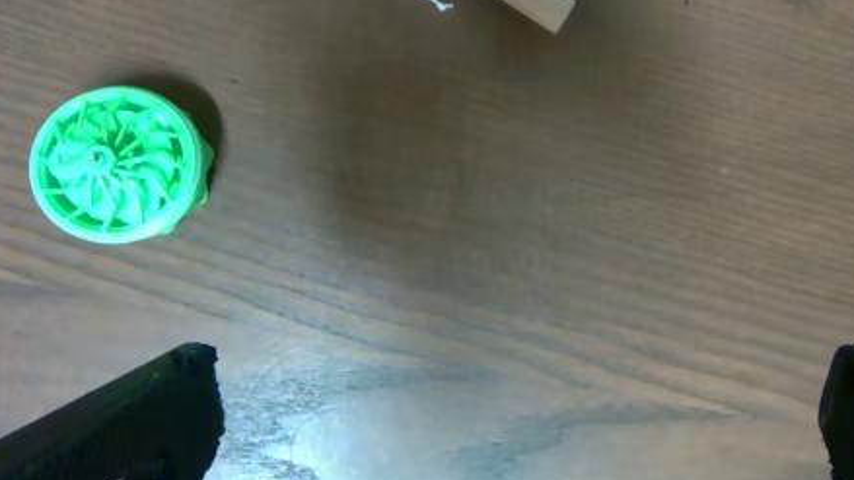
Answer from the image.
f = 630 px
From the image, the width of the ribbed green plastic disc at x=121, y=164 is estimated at fifty-two millimetres.
